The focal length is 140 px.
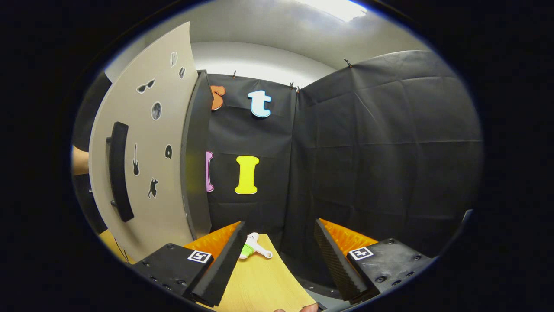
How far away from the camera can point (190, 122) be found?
391mm

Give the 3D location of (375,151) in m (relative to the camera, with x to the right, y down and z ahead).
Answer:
(0.478, -0.043, 0.558)

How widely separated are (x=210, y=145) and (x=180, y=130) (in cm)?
55.8

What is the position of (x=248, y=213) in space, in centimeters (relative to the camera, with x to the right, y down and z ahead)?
(-23.8, 49.1, 101.4)

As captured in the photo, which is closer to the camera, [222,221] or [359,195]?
[359,195]

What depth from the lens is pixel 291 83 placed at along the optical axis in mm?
1216

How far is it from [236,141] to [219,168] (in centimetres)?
25.1

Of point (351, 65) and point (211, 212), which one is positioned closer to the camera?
point (351, 65)

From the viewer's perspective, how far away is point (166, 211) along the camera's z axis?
241 millimetres

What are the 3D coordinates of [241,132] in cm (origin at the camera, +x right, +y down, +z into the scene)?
(-27.0, -22.4, 99.1)

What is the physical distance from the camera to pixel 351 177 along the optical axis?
0.670m

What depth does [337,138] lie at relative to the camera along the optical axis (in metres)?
0.778

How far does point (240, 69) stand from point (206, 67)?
33.9 cm

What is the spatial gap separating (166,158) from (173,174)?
0.227 ft

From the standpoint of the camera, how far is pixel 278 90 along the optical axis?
113.8cm

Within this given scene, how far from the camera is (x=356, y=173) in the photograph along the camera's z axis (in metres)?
0.642

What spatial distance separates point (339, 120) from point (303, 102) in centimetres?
47.9

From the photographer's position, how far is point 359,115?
64.1cm

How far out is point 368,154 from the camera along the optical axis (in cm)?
59.3

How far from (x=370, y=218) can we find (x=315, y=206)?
412 millimetres

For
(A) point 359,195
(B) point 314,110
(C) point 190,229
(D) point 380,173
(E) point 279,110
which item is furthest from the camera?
(E) point 279,110

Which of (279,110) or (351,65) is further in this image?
(279,110)

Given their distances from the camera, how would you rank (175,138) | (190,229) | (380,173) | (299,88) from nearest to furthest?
(175,138) → (190,229) → (380,173) → (299,88)
